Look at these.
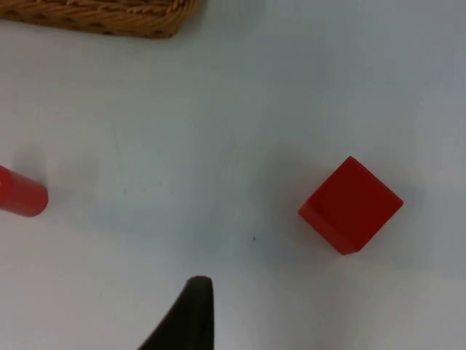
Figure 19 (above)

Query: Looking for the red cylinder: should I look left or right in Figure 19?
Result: Left
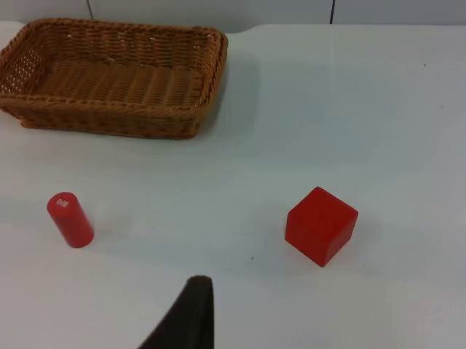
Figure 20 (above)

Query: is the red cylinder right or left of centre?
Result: Left
